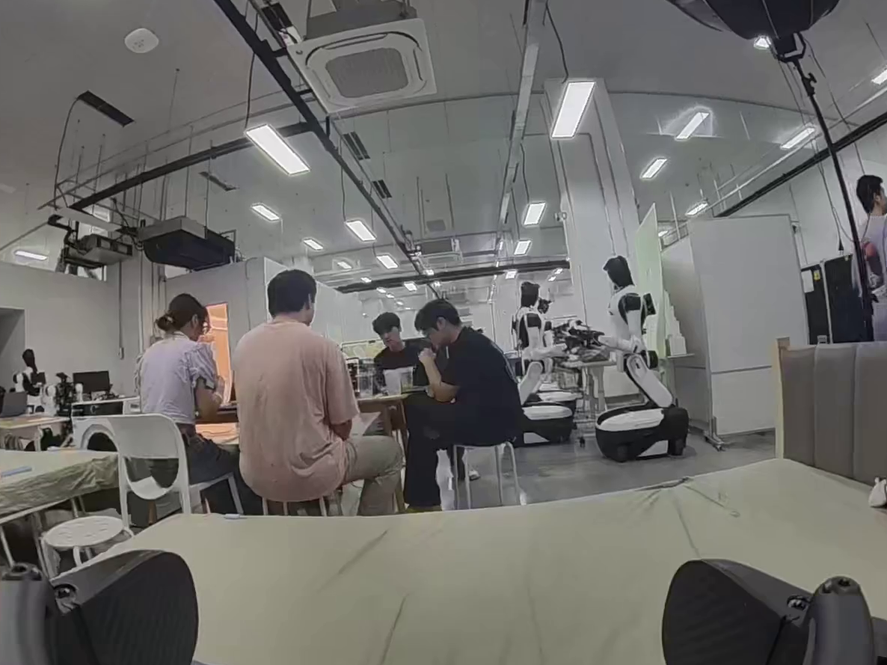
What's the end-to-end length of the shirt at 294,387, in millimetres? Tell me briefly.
The object referred to as the shirt at 294,387 is roughly 700 mm long.
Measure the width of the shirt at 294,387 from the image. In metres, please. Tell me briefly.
The physical width of the shirt at 294,387 comes out to 0.462 m.
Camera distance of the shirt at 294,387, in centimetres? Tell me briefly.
The camera is separated from the shirt at 294,387 by 151.6 cm.
